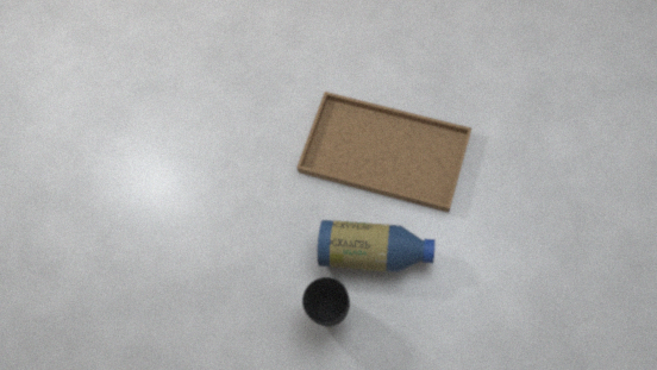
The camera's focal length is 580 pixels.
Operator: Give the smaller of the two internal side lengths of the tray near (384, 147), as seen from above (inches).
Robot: 4.4
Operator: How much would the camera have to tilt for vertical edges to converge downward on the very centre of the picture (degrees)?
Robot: 23
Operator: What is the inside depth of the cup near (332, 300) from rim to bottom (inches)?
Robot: 2.5
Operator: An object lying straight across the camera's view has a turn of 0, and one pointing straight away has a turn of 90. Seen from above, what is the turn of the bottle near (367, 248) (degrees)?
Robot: 6
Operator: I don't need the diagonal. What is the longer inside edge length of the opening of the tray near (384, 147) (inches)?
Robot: 7.9
